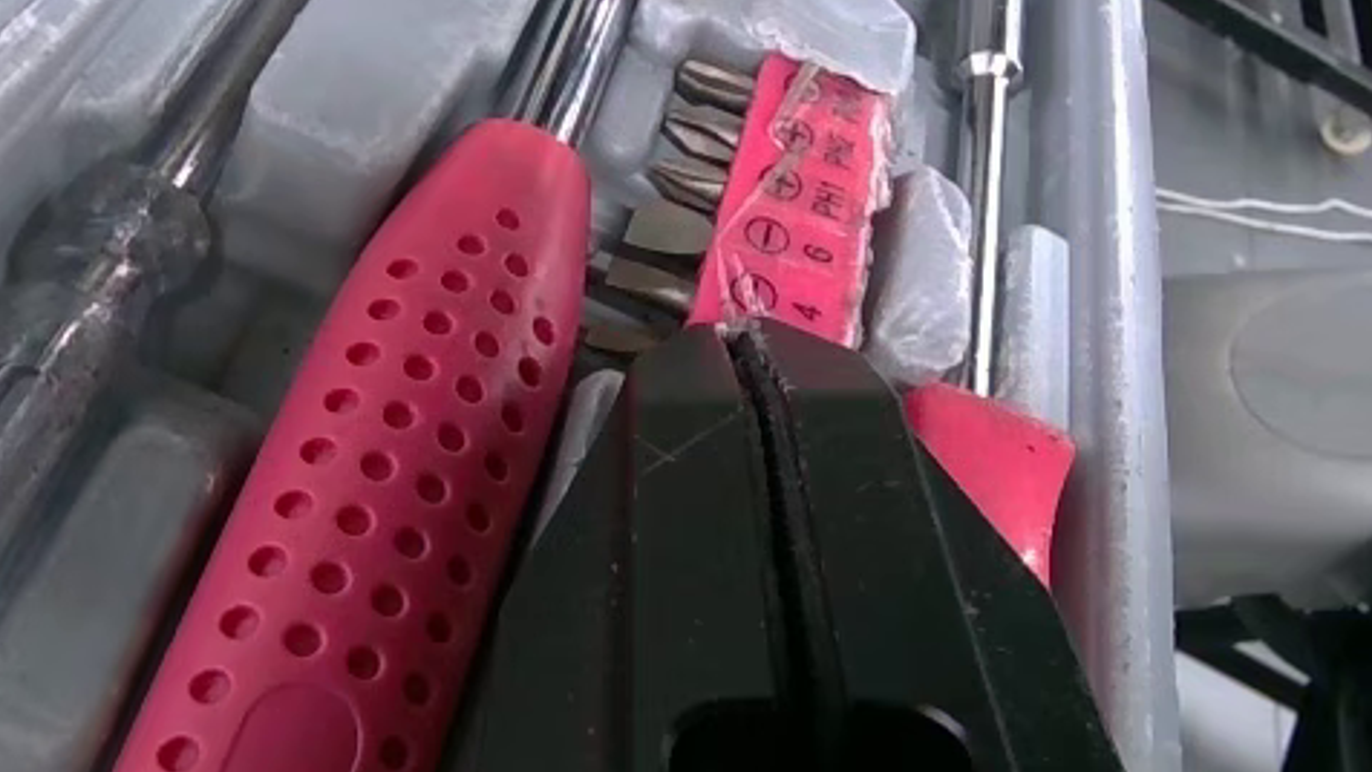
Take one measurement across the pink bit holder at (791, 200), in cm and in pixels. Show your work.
Real size ≈ 1.7 cm
Endpoints: (724, 187), (871, 217)
Size in the image = √((871 - 724)² + (217 - 187)²) = 150 px
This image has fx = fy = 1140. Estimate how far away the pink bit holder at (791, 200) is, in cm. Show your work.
Depth = focal length × real size / size in the image = 1140 × 1.7 / 150 = 12.9 cm
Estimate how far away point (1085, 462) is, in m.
0.12
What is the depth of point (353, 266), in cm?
10.2
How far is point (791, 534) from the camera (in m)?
0.07
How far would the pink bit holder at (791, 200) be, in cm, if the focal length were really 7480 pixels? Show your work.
Depth = focal length × real size / size in the image = 7480 × 1.7 / 150 = 84.8 cm
